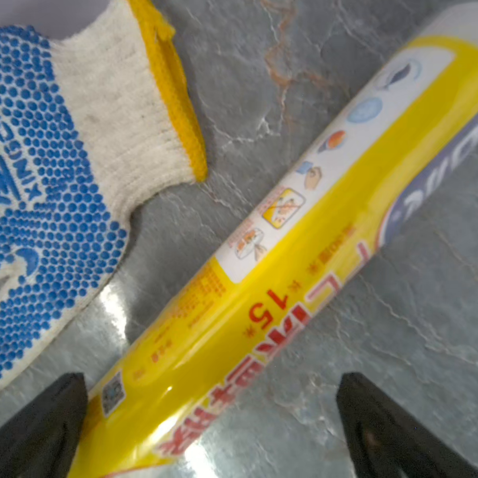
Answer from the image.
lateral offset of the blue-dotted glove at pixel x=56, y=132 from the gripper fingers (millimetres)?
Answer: 60 millimetres left.
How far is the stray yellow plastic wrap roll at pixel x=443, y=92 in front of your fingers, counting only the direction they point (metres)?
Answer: 0.025 metres.
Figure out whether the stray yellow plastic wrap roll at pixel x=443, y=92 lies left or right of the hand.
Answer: Right.
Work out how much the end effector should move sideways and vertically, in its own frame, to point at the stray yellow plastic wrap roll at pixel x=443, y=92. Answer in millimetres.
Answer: 70 millimetres right; 88 millimetres up.
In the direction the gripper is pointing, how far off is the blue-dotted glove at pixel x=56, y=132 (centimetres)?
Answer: 5.3 centimetres.
